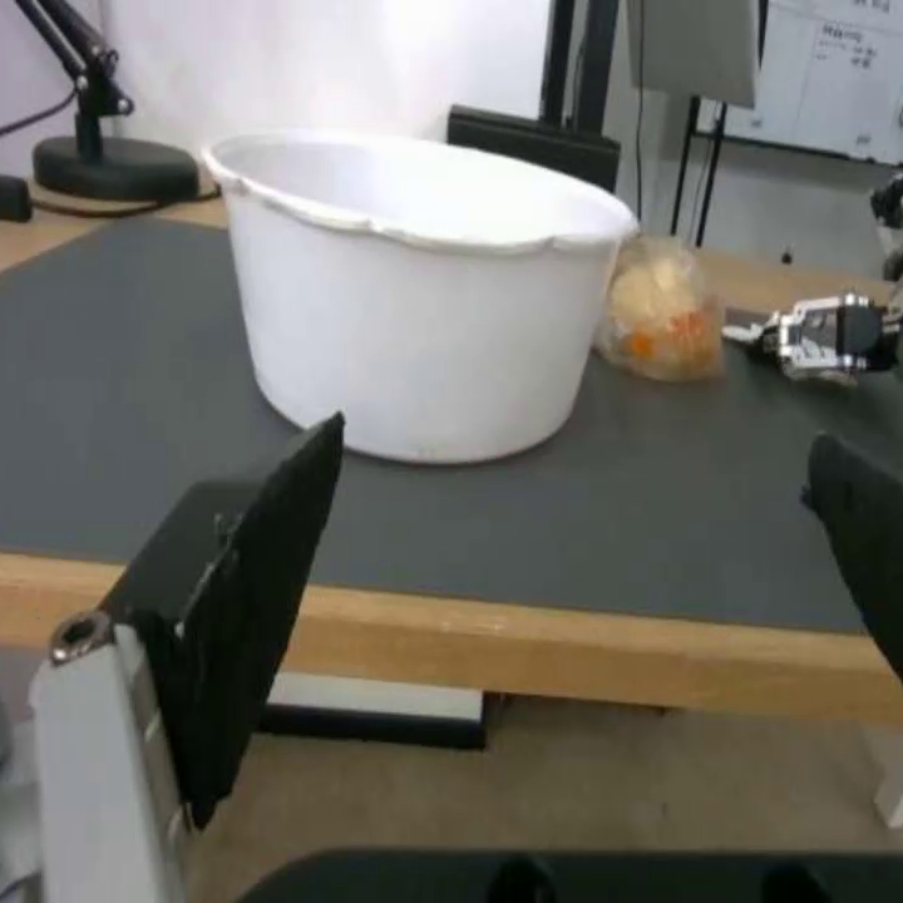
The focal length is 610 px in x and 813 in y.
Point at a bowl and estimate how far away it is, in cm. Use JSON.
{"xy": [429, 300], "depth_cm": 25.5}
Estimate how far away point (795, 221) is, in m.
3.143
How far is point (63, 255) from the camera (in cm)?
43.9
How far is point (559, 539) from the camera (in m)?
0.275
